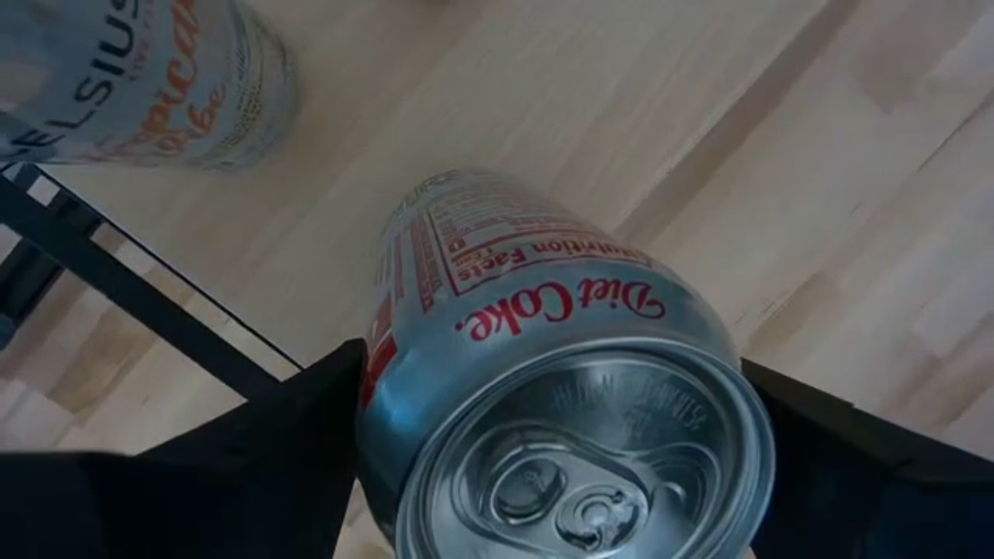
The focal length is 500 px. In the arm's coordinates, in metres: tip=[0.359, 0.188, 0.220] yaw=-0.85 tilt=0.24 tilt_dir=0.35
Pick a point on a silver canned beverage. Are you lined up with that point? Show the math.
Silver canned beverage: at (567, 440)
Spot straight below the gripper: (546, 372)
Offset right in the image ≈ -0.005 m, after correcting for the viewing angle (in raw pixels, the point is right of the landing spot)
Offset up in the image ≈ 0.004 m
Image right, in the arm's axes = (cos(yaw), sin(yaw)) = (cos(-0.85), sin(-0.85)) = (0.660, -0.751)
Image up, in the arm's axes = (-sin(yaw), cos(yaw)) = (0.751, 0.660)
Move = offset right * image right + offset up * image up = -0.005 * (0.660, -0.751) + 0.004 * (0.751, 0.660) = (0.000, 0.006) m
New position = tip + move = (0.359, 0.188) + (0.000, 0.006) = (0.359, 0.194) m
Length of the move = sqrt(0.000^2 + 0.006^2) = 0.006 m
Lined up (within 0.02 m)? 0.006 < 0.02, so yes
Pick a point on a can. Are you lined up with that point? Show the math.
Can: at (149, 84)
Spot straight below the gripper: (546, 372)
Offset right in the image ≈ -0.073 m
Offset up in the image ≈ 0.058 m
Image right, in the arm's axes = (cos(yaw), sin(yaw)) = (cos(-0.85), sin(-0.85)) = (0.660, -0.751)
Image up, in the arm's axes = (-sin(yaw), cos(yaw)) = (0.751, 0.660)
Move = offset right * image right + offset up * image up = -0.073 * (0.660, -0.751) + 0.058 * (0.751, 0.660) = (-0.005, 0.093) m
New position = tip + move = (0.359, 0.188) + (-0.005, 0.093) = (0.354, 0.281) m
Length of the move = sqrt((-0.005)^2 + 0.093^2) = 0.093 m
Lined up (within 0.02 m)? 0.093 >= 0.02, so no
